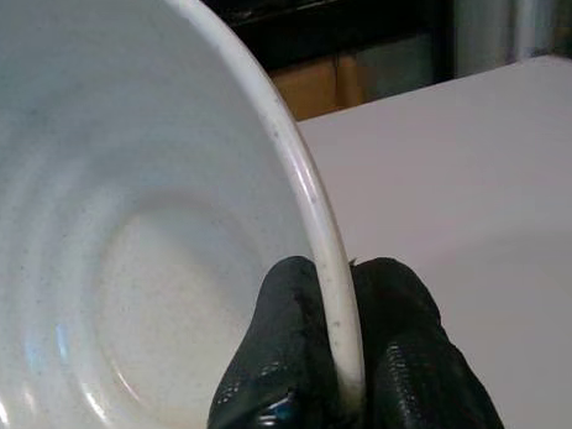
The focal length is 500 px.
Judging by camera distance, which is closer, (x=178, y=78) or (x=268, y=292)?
(x=268, y=292)

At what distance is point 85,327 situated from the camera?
150 mm

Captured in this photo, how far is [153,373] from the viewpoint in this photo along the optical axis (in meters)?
0.14

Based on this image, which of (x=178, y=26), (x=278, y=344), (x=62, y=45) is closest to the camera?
(x=278, y=344)

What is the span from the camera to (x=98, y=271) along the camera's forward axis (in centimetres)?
14.9

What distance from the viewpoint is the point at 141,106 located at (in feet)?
0.40

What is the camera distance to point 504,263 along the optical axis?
0.35 m

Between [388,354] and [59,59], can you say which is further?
[59,59]

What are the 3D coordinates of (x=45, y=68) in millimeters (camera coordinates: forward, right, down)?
(126, -60, -36)

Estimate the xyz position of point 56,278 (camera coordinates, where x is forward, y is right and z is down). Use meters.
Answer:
(0.152, -0.070, 0.020)

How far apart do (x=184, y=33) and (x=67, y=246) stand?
0.09m

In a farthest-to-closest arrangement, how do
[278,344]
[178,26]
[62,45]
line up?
[62,45], [178,26], [278,344]

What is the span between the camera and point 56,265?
152 millimetres

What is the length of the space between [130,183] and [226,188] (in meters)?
0.04

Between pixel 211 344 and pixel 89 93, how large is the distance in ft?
0.23

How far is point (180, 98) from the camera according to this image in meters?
0.11

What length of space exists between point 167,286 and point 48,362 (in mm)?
49

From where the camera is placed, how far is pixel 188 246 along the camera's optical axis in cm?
13.3

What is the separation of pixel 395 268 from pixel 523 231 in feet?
1.10

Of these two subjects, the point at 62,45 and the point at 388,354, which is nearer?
the point at 388,354

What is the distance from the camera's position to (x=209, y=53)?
3.05 inches

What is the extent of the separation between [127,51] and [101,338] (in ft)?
0.27

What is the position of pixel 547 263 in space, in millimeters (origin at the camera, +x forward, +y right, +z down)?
(337, 180, 34)
